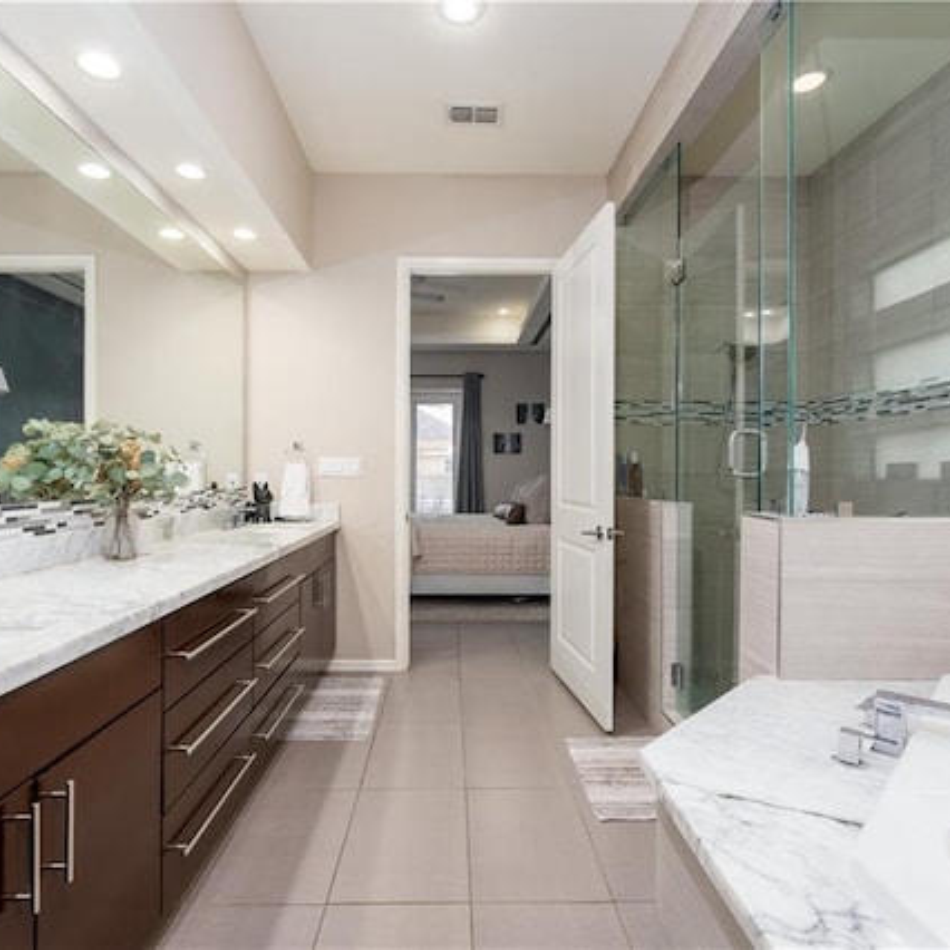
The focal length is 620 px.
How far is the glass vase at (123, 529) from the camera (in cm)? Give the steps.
Opposite edges: (122, 497), (122, 560)
Actual span: about 21.4 cm
Span in pixels = 560 - 497 = 63 px
Depth = focal length * actual span / span in pixels = 620 * 21.4 / 63 = 210.6 cm
